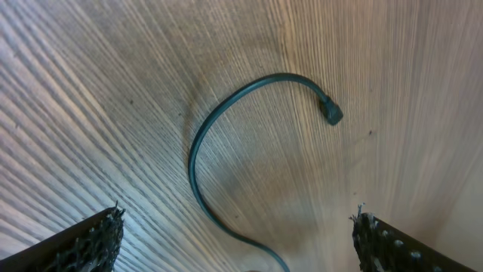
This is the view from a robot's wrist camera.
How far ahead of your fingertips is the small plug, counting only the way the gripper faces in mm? 148 millimetres
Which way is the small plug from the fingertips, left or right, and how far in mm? Right: 87 millimetres
